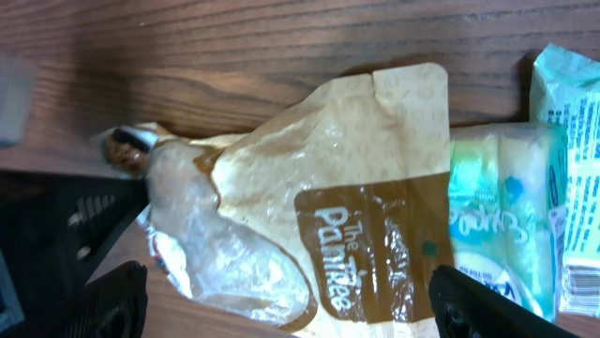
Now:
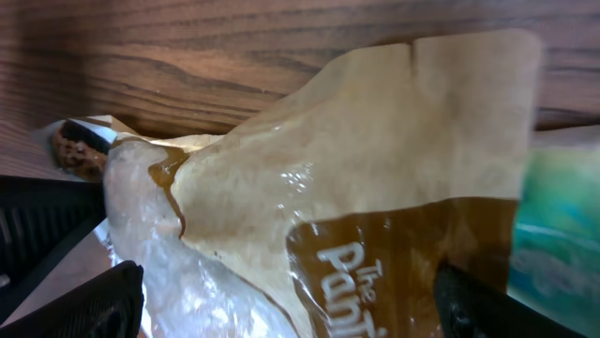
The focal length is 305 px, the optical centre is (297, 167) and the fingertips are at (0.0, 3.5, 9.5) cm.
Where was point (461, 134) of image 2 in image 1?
[407, 131]
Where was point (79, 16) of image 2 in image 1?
[127, 46]
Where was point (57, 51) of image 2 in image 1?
[107, 72]
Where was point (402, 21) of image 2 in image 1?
[371, 53]
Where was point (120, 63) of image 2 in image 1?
[161, 82]
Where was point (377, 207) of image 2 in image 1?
[354, 181]
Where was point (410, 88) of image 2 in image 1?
[371, 102]
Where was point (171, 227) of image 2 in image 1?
[210, 202]
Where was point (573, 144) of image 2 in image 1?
[474, 136]
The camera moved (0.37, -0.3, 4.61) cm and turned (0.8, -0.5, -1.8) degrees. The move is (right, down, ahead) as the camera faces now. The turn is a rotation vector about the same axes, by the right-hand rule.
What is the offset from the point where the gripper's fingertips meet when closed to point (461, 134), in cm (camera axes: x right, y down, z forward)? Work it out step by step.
Same point in image 1: (407, 131)
Lens distortion: small
Corrected for the turn = (407, 131) rotated by (-0.8, 0.5, 1.8) degrees = (411, 139)
Disparity in x = 411 - 461 = -50 px
Pixels from centre = 411 - 297 = 114 px
Depth = (focal length * move right - pixels from centre * move ahead) / disparity = (305 * 0.37 - 114 * 4.61) / (-50) = (112.85 - 525.54) / (-50) = -412.69 / (-50) = 8.3 cm
Right of the camera = (x - centre x) * depth / focal length = (461 - 297) * 8.3 / 305 = 4.5 cm
Down from the camera = (y - centre y) * depth / focal length = (134 - 167) * 8.3 / 305 = -0.9 cm
From the fingertips = (right, down, depth) - fingertips = (4.5, -0.9, 8.3) - (0.0, 3.5, 9.5) = (4.5, -4.4, -1.2) cm
Between the fingers? no
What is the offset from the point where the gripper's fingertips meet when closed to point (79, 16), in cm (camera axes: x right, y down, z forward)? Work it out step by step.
Same point in image 1: (127, 46)
Lens distortion: small
Corrected for the turn = (127, 46) rotated by (-0.8, 0.5, 1.8) degrees = (135, 46)
Disparity in x = 135 - 79 = 56 px
Pixels from centre = 135 - 297 = -162 px
Depth = (focal length * move right - pixels from centre * move ahead) / disparity = (305 * 0.37 - (-162) * 4.61) / 56 = (112.85 - (-746.82)) / 56 = 859.67 / 56 = 15.4 cm
Right of the camera ~ -11.2 cm
Down from the camera ~ -7.7 cm
From the fingertips = (right, down, depth) - fingertips = (-11.2, -7.7, 15.4) - (0.0, 3.5, 9.5) = (-11.2, -11.2, 5.9) cm
Between the fingers? no
